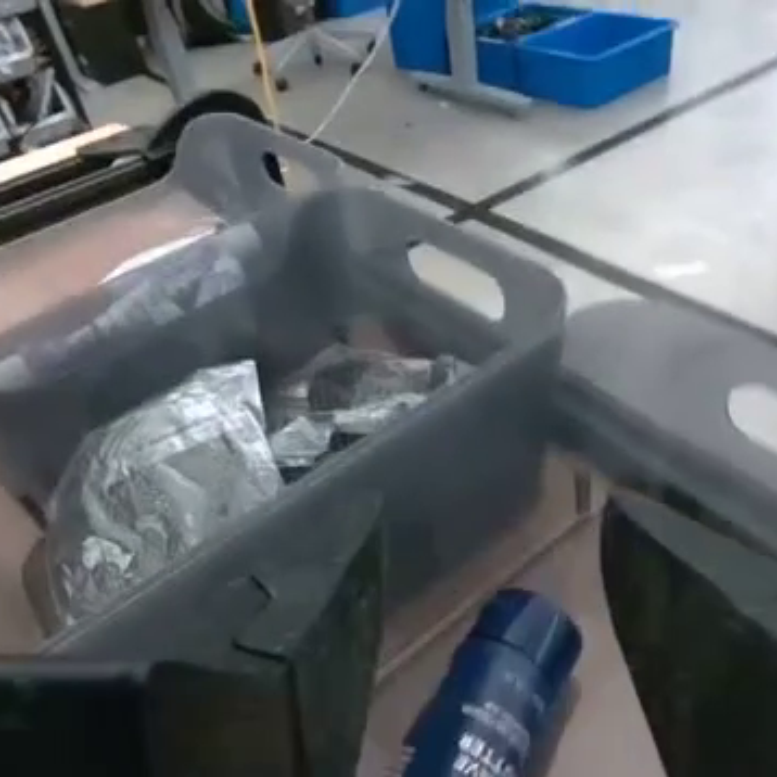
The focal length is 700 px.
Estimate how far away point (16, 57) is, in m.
1.710
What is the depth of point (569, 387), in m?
0.207
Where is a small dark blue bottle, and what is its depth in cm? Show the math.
Location: (498, 673)
Opposite edges: (446, 675), (553, 728)
Size in pixels = sqrt((553 - 446)^2 + (728 - 675)^2) = 119 px
Actual size: about 3.1 cm
Distance from the camera = focal length * actual size / size in pixels = 700 * 3.1 / 119 = 18.2 cm
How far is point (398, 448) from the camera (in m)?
0.174
